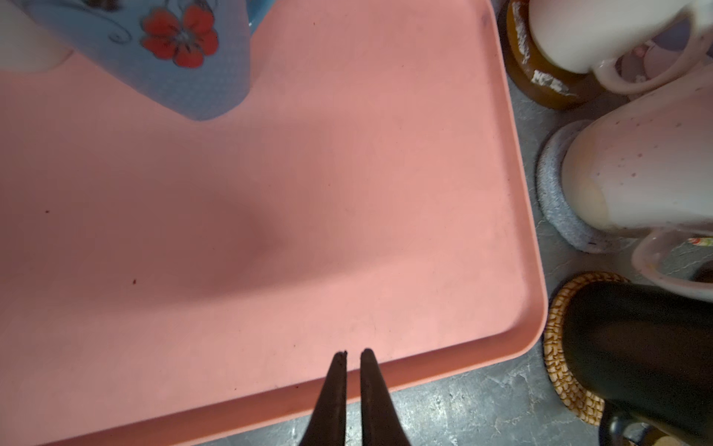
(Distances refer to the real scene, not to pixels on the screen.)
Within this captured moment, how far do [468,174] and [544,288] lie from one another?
0.306ft

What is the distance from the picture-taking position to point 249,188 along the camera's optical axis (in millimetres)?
162

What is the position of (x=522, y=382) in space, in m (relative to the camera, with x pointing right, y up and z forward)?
(0.124, -0.111, 0.185)

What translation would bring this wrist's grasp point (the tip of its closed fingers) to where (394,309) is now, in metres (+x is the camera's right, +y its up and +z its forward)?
(0.028, -0.005, 0.077)

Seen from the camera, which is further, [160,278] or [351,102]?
[351,102]

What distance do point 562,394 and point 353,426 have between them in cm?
15.5

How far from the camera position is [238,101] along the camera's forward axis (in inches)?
6.37

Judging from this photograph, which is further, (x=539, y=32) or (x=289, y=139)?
(x=539, y=32)

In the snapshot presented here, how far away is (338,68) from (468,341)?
0.204 metres

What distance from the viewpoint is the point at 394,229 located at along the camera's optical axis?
0.176 meters

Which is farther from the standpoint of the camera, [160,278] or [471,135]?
[471,135]

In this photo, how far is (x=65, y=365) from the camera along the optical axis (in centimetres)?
13.7

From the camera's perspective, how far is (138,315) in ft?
0.476

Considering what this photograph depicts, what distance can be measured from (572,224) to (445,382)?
151 millimetres

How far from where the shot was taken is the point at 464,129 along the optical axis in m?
0.193

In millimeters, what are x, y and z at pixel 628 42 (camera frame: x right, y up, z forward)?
(182, 110, 166)

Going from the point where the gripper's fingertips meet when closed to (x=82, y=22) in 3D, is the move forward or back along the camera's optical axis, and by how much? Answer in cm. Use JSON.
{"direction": "back", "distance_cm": 1.8}

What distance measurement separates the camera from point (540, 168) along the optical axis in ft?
0.654

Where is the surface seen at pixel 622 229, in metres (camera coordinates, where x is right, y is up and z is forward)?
(0.183, -0.006, 0.171)

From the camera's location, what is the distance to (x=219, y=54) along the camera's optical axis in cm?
11.0

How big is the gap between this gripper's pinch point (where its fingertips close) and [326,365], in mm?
77

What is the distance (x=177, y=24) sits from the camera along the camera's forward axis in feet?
0.285

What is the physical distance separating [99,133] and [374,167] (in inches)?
6.71

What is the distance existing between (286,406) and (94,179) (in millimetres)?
169

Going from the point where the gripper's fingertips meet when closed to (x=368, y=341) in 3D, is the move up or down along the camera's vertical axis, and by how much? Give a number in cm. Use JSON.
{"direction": "down", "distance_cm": 2.3}
